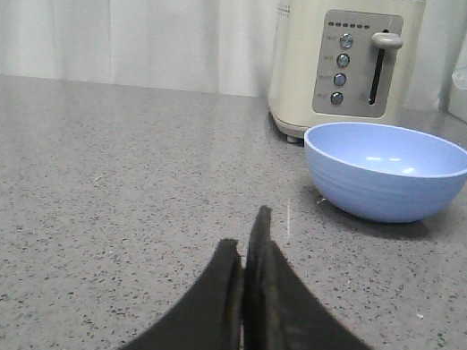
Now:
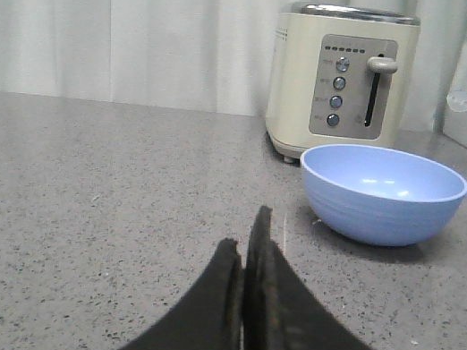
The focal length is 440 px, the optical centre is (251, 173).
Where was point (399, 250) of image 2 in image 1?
[404, 226]
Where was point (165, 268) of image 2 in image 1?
[168, 246]
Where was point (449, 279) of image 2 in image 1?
[455, 255]
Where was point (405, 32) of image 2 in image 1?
[411, 7]
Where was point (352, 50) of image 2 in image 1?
[355, 26]
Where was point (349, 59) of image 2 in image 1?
[353, 35]
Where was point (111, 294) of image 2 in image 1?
[115, 271]
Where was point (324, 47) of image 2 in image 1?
[327, 23]
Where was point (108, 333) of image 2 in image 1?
[113, 309]
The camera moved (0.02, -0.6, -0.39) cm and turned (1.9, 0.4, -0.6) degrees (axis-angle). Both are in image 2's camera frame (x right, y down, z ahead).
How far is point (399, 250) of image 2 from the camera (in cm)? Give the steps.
In image 1: (404, 226)
Lens distortion: small
With the camera's turn undone = (404, 226) rotated by (-1.9, -0.4, 0.6) degrees = (401, 242)
Shift in y = 242 - 250 = -8 px, too small to triangulate
Estimated depth ≈ 35.6 cm
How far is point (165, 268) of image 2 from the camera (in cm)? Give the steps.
In image 1: (168, 246)
Lens distortion: small
With the camera's turn undone = (168, 246) rotated by (-1.9, -0.4, 0.6) degrees = (163, 260)
Shift in y = 260 - 268 = -8 px, too small to triangulate
Estimated depth ≈ 29.8 cm
